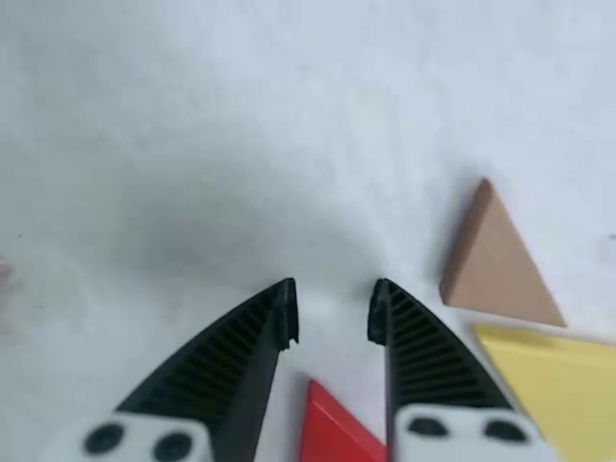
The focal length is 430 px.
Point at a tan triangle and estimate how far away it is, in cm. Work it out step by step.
Pixel: (496, 261)
Edge pixels: (441, 296), (528, 251)
Span in the image = √((528 - 441)² + (296 - 251)²) = 98 px
True span ≈ 2.4 cm
Depth = focal length · true span / span in the image = 430 · 2.4 / 98 = 10.5 cm
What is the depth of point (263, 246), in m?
0.118
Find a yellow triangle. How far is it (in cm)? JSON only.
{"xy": [558, 375], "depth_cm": 12.2}
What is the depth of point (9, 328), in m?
0.138
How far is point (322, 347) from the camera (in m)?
0.134
